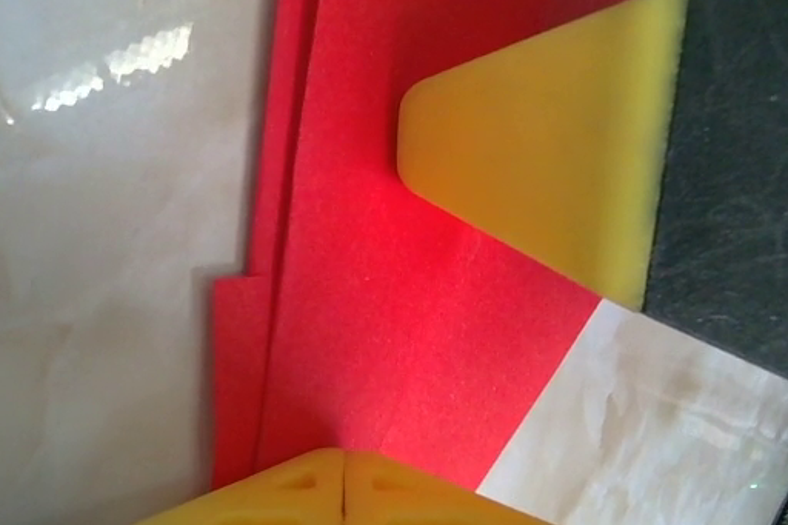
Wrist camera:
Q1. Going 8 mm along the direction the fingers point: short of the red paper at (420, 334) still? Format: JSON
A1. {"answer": true}

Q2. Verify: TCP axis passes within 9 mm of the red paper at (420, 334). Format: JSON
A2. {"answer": false}

